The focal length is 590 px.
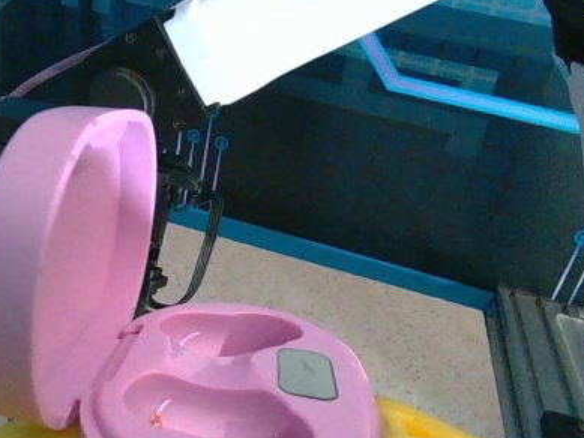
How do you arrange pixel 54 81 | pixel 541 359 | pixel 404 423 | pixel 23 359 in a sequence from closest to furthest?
1. pixel 23 359
2. pixel 404 423
3. pixel 54 81
4. pixel 541 359

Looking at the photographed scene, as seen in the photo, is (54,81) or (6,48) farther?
(6,48)

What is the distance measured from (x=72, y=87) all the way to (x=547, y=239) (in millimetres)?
568

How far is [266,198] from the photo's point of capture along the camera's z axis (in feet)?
2.434

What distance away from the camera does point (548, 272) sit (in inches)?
27.91

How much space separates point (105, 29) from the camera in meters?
0.693

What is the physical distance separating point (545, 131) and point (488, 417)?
309 millimetres

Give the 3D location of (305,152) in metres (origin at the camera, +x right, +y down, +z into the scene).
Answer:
(0.014, -0.080, 0.707)

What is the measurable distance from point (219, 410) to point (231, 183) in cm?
67.3

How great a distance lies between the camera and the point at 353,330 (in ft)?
1.925

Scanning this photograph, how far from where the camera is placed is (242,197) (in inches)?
29.43

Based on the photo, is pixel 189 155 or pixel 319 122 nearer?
pixel 319 122

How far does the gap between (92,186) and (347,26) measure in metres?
0.224

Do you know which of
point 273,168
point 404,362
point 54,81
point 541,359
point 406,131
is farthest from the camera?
point 273,168

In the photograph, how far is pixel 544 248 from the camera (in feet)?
2.293

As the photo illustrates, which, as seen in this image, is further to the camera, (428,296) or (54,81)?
(428,296)

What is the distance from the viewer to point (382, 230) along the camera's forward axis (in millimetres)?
728

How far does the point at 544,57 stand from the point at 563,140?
3.55 inches

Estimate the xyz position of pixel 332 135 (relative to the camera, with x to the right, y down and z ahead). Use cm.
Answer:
(4.5, -9.7, 69.3)

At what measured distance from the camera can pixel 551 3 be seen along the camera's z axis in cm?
31.5

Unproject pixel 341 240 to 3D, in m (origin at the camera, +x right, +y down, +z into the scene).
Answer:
(0.060, 0.027, 0.745)

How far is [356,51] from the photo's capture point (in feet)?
2.131
